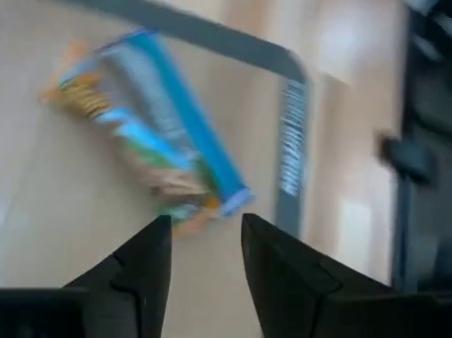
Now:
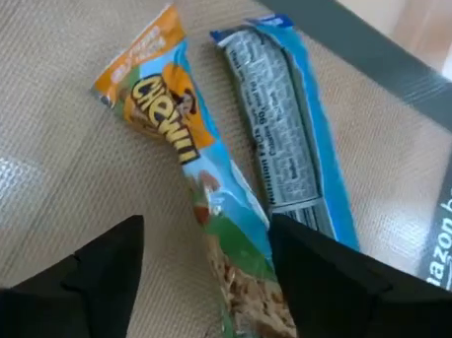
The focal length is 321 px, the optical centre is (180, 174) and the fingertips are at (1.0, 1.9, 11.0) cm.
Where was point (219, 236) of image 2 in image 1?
[134, 150]
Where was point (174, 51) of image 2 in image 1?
[81, 64]
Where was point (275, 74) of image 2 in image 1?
[144, 63]
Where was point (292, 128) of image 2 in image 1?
[161, 91]
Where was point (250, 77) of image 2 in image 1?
[129, 68]
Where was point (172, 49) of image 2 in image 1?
[79, 63]
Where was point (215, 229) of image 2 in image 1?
[129, 145]
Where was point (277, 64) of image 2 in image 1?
[145, 57]
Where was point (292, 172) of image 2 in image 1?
[168, 116]
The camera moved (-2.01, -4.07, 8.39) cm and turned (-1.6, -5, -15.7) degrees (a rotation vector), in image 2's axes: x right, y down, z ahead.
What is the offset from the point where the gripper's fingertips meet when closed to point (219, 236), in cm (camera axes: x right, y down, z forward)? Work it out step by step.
Match in image 1: (134, 150)
Lens distortion: small
Without the rotation = (134, 150) rotated by (1.6, 5, 15.7) degrees = (171, 134)
Parallax in y = 134 - 236 = -102 px
Pixels from centre = 134 - 174 = -40 px
Depth = (focal length * move down - pixels from centre * move ahead) / parallax = (321 * (-4.07) - (-40) * 8.39) / (-102) = (-1306.47 - (-335.6)) / (-102) = -970.87 / (-102) = 9.5 cm
Right of the camera = (x - centre x) * depth / focal length = (219 - 180) * 9.5 / 321 = 1.2 cm
Down from the camera = (y - centre y) * depth / focal length = (236 - 174) * 9.5 / 321 = 1.8 cm
Offset = (right, down, depth) - fingertips = (1.2, 1.8, 9.5) - (1.0, 1.9, 11.0) = (0.2, -0.1, -1.5) cm
If I closed now, would that point be between the fingertips? yes
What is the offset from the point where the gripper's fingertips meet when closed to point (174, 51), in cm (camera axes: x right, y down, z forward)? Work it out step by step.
Match in image 1: (81, 64)
Lens distortion: small
Without the rotation = (81, 64) rotated by (1.6, 5, 15.7) degrees = (144, 37)
Parallax in x = 144 - 174 = -30 px
Pixels from centre = 144 - 180 = -36 px
Depth = (focal length * move right - pixels from centre * move ahead) / parallax = (321 * (-2.01) - (-36) * 8.39) / (-30) = (-645.21 - (-302.04)) / (-30) = -343.17 / (-30) = 11.4 cm
Right of the camera = (x - centre x) * depth / focal length = (174 - 180) * 11.4 / 321 = -0.2 cm
Down from the camera = (y - centre y) * depth / focal length = (51 - 174) * 11.4 / 321 = -4.4 cm
Offset = (right, down, depth) - fingertips = (-0.2, -4.4, 11.4) - (1.0, 1.9, 11.0) = (-1.2, -6.3, 0.4) cm
If I closed now, would that point be between the fingertips? no
